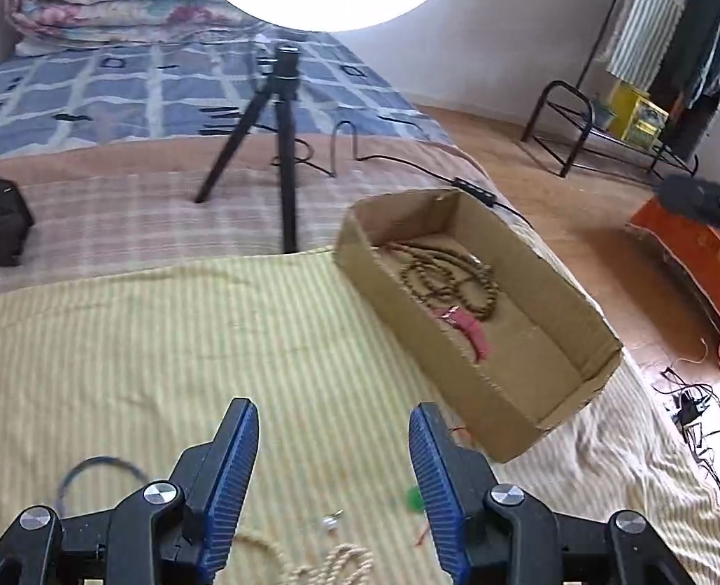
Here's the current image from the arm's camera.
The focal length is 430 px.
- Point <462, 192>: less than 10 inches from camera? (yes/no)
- no
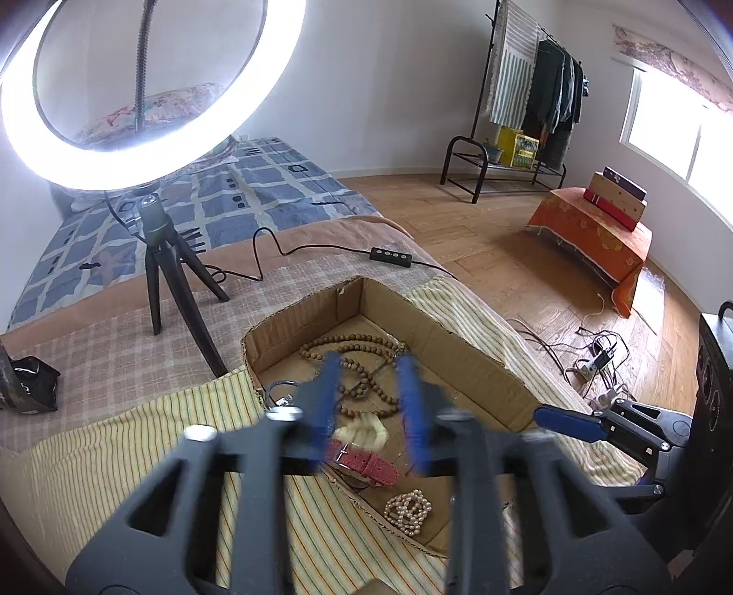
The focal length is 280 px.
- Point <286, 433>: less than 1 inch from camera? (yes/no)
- no
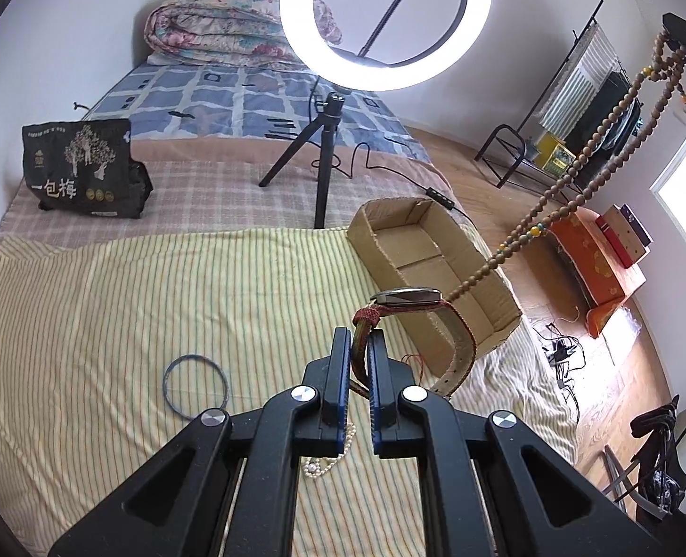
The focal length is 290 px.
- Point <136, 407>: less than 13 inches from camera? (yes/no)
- yes
